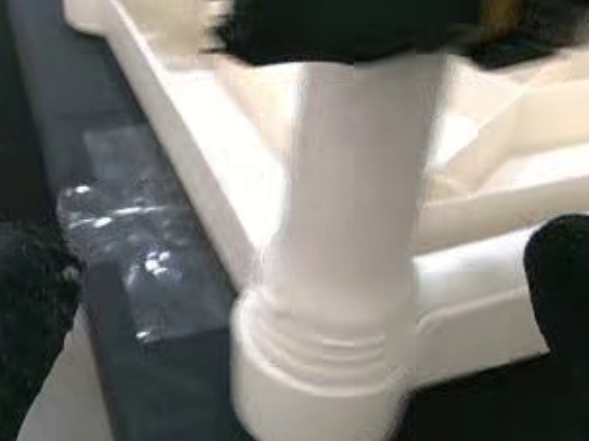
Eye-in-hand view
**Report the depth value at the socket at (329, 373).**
The socket at (329, 373) sits about 9.6 inches away.

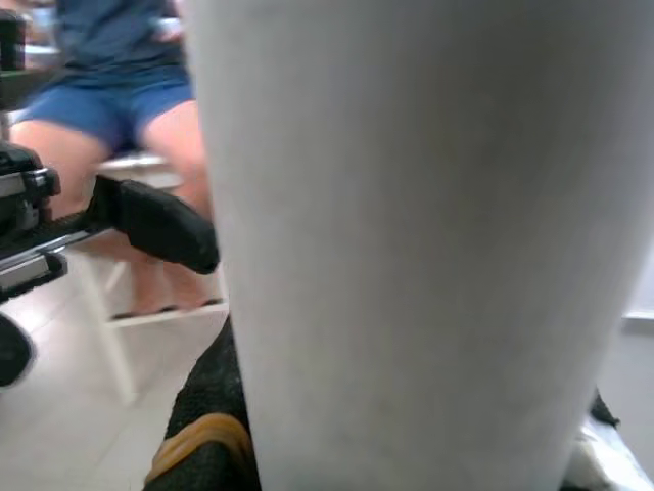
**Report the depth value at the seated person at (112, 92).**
The seated person at (112, 92) sits about 37.5 inches away.

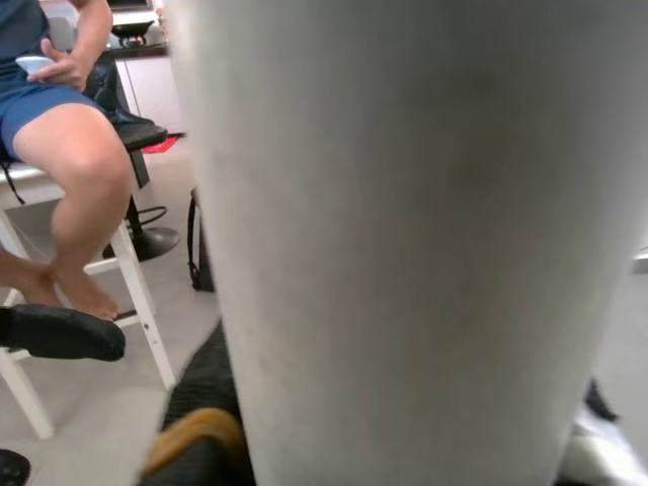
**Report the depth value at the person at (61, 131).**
The person at (61, 131) sits about 34.7 inches away.

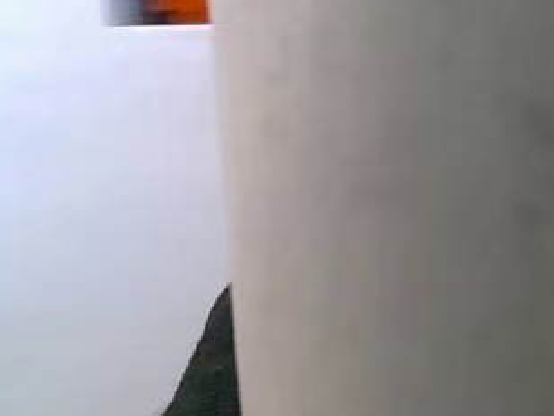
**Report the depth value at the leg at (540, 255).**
The leg at (540, 255) sits about 2.0 inches away.

